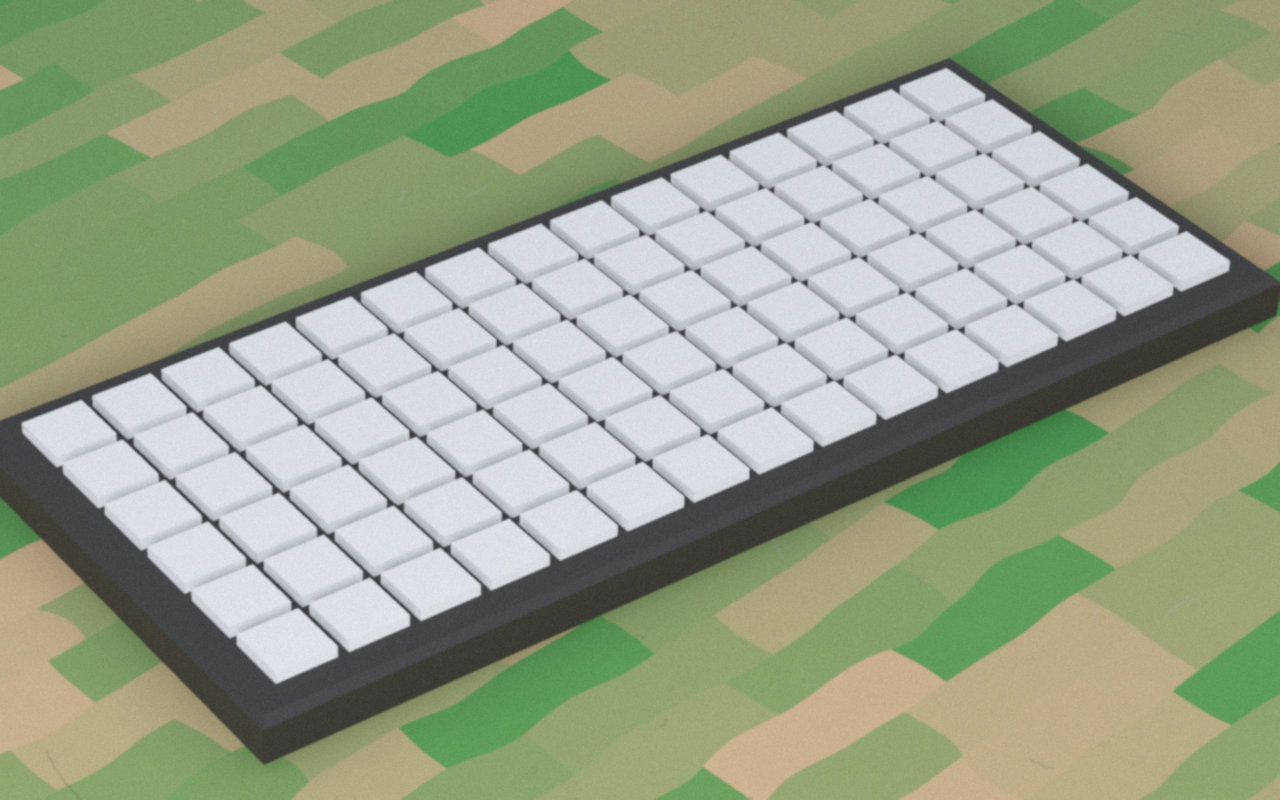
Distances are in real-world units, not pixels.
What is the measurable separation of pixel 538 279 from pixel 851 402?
0.296 ft

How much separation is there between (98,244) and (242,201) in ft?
0.14

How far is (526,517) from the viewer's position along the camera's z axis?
0.95 meters

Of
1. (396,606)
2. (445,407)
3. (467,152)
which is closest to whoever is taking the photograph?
(396,606)

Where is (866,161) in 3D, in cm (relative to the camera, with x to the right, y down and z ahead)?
(5.9, -6.2, 107.4)

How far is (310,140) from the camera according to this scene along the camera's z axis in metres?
1.11

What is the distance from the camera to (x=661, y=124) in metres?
1.12

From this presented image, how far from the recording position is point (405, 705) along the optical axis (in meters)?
0.92

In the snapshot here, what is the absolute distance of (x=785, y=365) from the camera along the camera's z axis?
3.281 feet

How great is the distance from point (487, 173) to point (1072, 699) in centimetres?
25.1

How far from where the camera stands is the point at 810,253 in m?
1.04

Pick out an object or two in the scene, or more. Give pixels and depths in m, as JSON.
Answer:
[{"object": "keyboard", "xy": [608, 398], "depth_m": 0.987}]

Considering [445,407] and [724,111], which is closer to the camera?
[445,407]

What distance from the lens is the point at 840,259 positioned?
3.410 feet

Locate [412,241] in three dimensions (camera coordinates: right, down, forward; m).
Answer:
(-0.059, -0.041, 1.070)

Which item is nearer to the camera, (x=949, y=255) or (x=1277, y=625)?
(x=1277, y=625)

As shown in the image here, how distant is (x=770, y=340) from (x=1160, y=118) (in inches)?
6.79

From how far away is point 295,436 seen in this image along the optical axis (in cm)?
97.2
